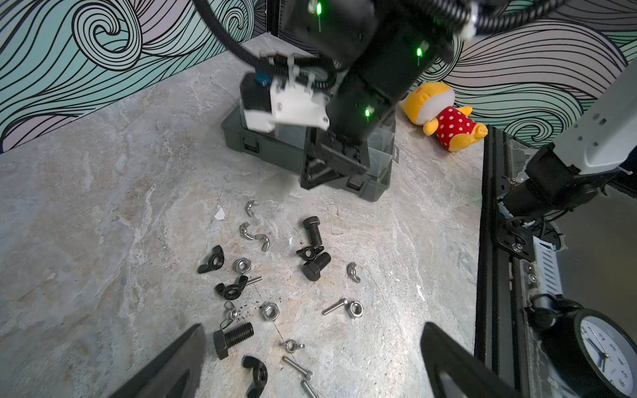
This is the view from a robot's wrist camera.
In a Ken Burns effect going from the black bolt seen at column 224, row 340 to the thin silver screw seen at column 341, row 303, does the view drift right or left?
right
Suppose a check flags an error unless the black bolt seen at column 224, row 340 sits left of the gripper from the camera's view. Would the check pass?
yes
